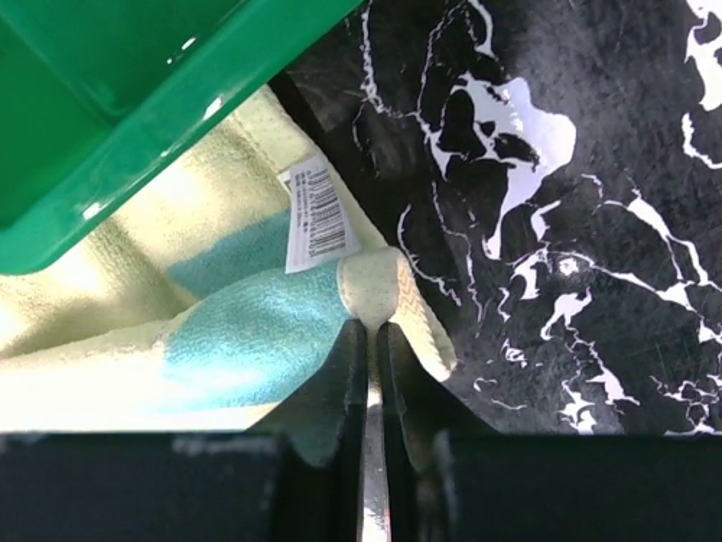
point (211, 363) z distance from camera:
17.6 centimetres
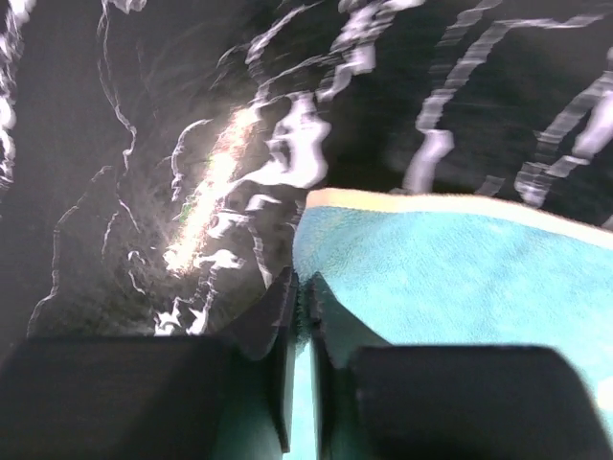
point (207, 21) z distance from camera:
15.1 centimetres
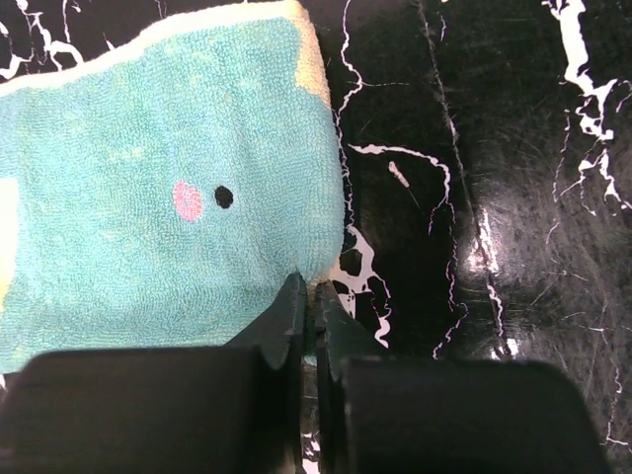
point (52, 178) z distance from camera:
16.8 centimetres
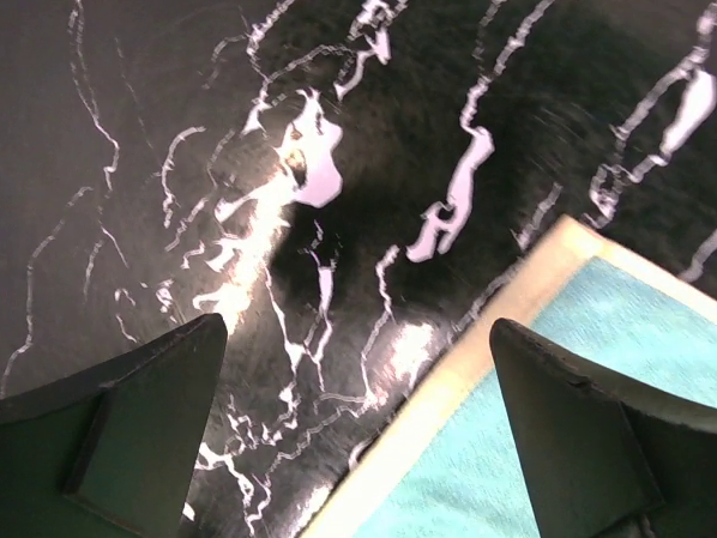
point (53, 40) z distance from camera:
16.4 centimetres
